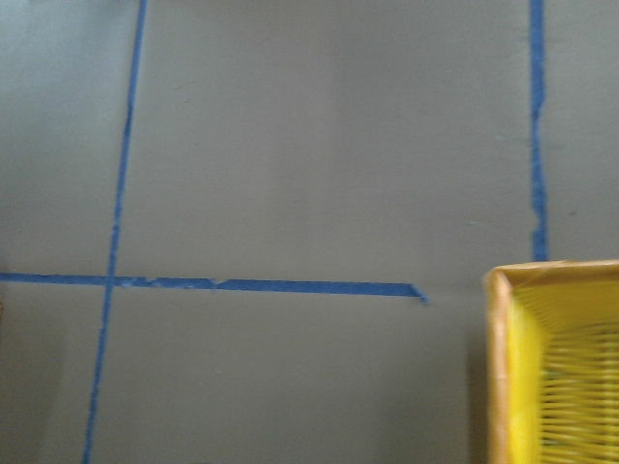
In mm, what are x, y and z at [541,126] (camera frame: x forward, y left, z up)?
(338, -174, 79)

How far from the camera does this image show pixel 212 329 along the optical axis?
1.344 ft

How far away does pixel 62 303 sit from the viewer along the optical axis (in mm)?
481

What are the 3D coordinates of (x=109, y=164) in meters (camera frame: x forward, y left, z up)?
(0.491, 0.220, 0.072)

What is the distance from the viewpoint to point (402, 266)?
35.7 cm

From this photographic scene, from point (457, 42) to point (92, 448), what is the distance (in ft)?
1.649

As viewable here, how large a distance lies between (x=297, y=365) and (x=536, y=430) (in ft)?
0.590

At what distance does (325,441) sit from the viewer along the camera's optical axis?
35.5cm

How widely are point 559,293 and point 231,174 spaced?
11.56 inches

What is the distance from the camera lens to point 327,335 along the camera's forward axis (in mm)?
369

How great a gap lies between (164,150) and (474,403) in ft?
1.215

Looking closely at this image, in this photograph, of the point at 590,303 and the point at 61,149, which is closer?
the point at 590,303

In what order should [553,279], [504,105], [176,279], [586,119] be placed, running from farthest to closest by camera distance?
[176,279] > [504,105] > [586,119] > [553,279]

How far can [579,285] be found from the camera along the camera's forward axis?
0.836ft

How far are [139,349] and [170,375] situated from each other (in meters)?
0.044

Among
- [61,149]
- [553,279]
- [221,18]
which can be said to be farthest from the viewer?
[61,149]

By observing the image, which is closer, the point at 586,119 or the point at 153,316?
the point at 586,119

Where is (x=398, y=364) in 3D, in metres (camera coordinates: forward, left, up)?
(0.345, -0.068, -0.104)

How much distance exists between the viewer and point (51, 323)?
18.95 inches

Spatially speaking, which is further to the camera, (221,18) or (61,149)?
(61,149)

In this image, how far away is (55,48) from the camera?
1.834 feet

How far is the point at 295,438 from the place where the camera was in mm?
364

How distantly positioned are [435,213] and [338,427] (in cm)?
18.6
